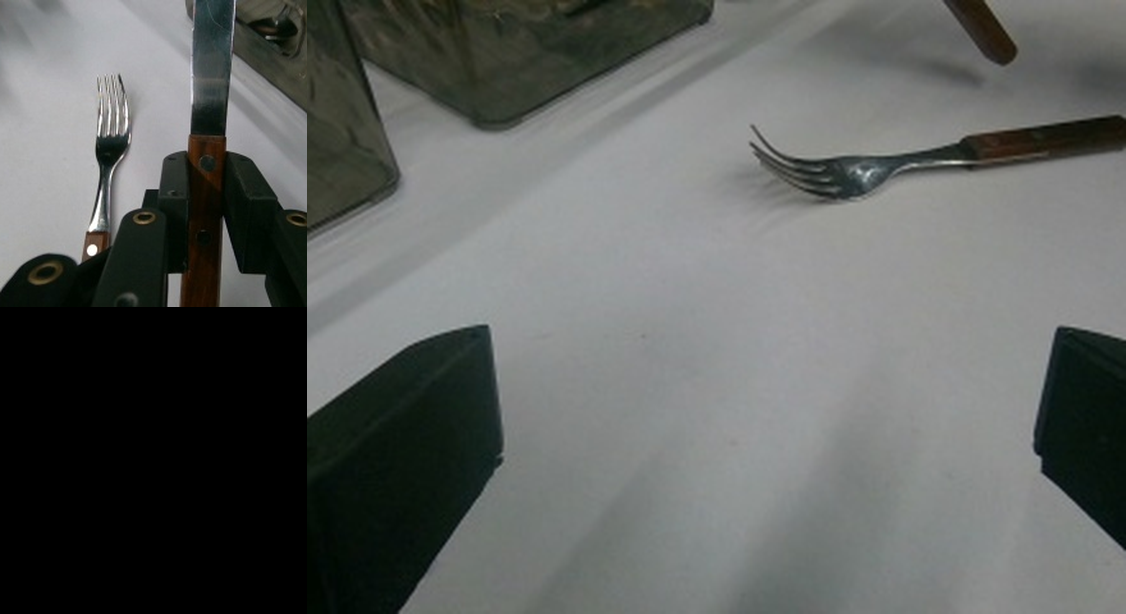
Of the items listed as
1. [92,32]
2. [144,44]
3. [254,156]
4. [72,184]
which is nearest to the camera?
[254,156]

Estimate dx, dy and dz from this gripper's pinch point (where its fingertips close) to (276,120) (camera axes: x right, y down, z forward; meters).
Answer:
(0.060, -0.029, 0.058)

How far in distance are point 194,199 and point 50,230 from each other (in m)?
0.116

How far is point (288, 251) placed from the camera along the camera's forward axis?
5.8cm

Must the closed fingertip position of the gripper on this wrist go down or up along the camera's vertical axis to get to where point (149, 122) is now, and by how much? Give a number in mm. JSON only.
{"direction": "up", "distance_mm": 30}

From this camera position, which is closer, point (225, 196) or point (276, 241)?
point (276, 241)

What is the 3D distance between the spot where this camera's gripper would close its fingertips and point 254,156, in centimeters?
6.7

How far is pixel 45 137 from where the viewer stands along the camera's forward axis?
206 millimetres

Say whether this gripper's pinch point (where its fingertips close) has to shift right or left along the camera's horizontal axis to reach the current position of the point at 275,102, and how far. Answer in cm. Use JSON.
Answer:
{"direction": "right", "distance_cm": 6.1}

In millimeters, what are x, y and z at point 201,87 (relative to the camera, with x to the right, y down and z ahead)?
(16, -21, 88)

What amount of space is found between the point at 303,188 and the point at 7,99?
0.227 metres

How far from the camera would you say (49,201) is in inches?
7.15

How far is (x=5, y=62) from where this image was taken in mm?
254

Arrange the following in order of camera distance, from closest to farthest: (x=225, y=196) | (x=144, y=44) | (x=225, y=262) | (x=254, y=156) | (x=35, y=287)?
1. (x=35, y=287)
2. (x=225, y=196)
3. (x=225, y=262)
4. (x=254, y=156)
5. (x=144, y=44)

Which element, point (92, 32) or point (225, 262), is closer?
point (225, 262)

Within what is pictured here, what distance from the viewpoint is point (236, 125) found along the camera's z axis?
0.175 meters

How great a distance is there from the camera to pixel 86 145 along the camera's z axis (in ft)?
0.639

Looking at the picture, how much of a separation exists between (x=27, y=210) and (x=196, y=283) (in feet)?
0.436

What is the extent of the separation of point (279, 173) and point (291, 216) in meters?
0.096

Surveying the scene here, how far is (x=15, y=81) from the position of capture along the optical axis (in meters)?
0.240

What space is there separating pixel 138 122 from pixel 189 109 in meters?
0.036

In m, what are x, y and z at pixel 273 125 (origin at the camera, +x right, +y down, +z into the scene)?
(0.075, -0.017, 0.169)

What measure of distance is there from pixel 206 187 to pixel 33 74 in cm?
20.5

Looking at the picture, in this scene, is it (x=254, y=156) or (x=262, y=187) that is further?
(x=254, y=156)

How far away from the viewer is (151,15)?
24.0 centimetres

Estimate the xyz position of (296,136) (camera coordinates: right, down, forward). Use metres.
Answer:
(0.087, -0.011, 0.162)

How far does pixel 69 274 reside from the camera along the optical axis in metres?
0.058
